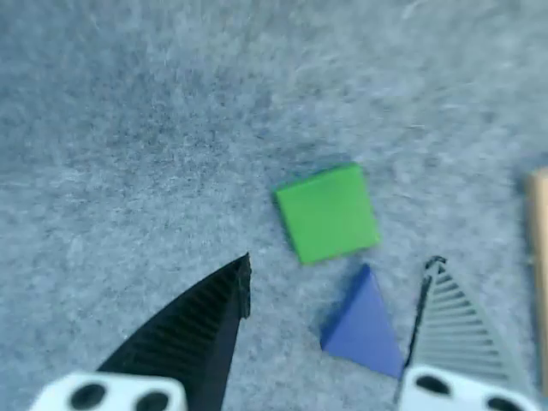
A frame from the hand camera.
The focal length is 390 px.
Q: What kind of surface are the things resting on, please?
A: A mottled grey-blue, felt-like surface.
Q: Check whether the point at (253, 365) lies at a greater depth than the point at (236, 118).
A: Yep.
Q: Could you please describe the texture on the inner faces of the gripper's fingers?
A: Ridged, with parallel ribs.
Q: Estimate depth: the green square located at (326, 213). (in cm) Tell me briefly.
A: Somewhere near 15.5 cm.
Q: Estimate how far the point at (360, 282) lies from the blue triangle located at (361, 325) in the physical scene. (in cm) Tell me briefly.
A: My estimate is 2.1 cm.
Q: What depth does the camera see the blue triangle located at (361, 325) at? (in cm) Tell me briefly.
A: Looks like 17.3 cm.
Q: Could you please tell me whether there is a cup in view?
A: No, there isn't.
